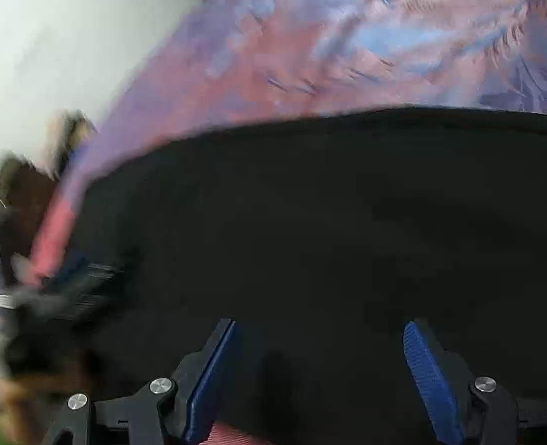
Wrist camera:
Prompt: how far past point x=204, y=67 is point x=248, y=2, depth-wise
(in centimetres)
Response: 8.1cm

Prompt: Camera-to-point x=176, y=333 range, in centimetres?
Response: 17.3cm

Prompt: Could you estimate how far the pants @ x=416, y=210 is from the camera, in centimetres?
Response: 12.5cm

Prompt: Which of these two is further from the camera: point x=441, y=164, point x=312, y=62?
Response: Point x=312, y=62

